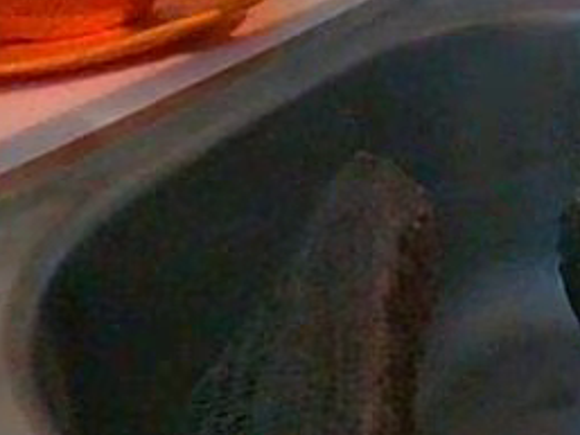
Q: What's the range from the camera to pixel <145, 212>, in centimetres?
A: 29.3 centimetres
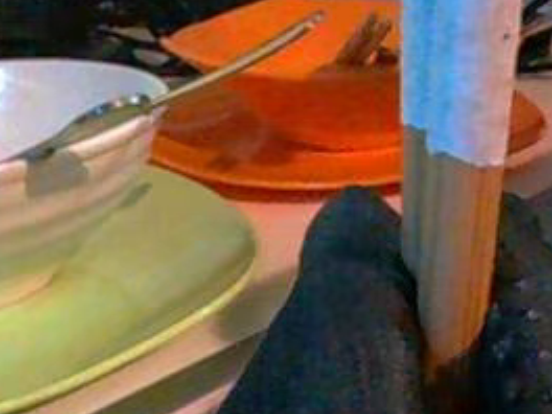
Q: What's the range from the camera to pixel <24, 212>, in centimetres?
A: 25.9 centimetres
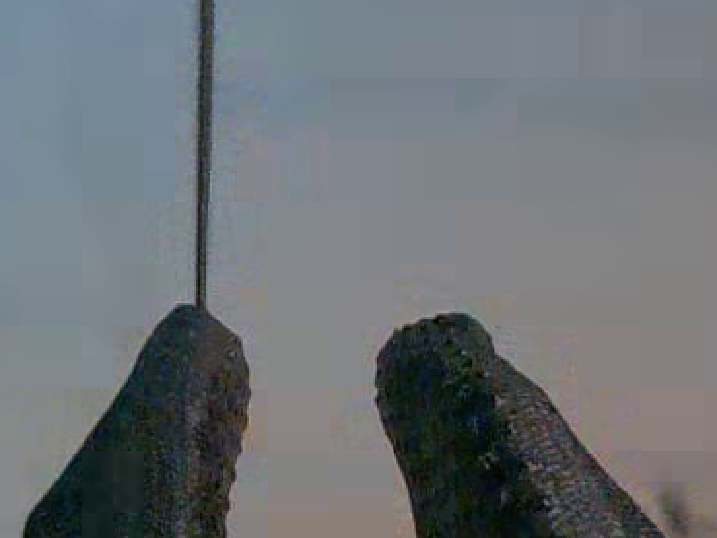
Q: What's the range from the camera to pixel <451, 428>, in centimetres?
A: 8.1 centimetres
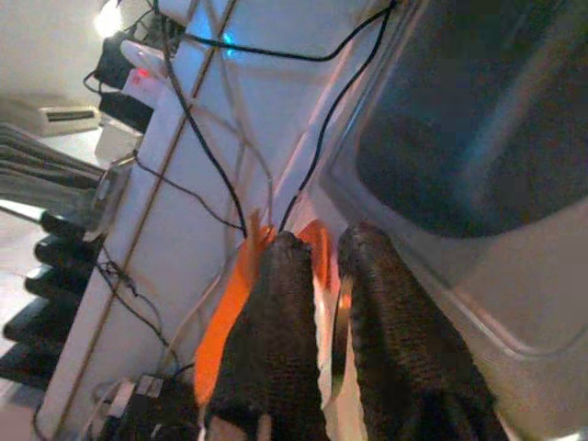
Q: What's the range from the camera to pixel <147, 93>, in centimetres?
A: 52.9 centimetres
